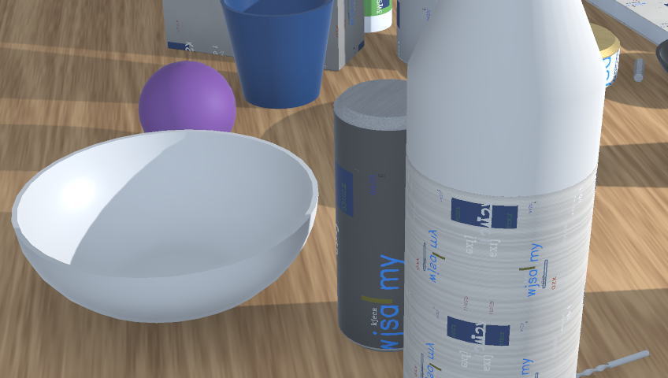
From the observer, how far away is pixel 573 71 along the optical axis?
15.92 inches

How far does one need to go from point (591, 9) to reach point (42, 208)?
0.59 meters

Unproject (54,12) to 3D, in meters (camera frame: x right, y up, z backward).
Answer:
(-0.262, 0.166, -1.055)

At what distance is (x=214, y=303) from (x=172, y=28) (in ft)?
1.44

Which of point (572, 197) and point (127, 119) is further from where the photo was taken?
point (127, 119)

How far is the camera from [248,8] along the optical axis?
34.42 inches

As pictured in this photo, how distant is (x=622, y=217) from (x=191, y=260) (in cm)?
26.7

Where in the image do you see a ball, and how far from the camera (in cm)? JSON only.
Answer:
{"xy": [187, 99], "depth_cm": 74.1}

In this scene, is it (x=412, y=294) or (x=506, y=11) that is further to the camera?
(x=412, y=294)

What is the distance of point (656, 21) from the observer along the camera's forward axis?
0.95 meters

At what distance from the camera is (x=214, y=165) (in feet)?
2.27

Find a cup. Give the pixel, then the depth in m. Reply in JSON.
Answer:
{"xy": [279, 49], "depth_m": 0.820}

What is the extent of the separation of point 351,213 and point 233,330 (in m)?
0.10

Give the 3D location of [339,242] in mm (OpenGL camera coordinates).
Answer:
(3, -27, -567)

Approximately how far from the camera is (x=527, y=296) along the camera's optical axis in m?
0.44

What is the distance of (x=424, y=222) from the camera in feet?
1.45

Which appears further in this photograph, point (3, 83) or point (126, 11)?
point (126, 11)

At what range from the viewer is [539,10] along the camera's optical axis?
0.40 metres

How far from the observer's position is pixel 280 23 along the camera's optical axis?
80.7 centimetres
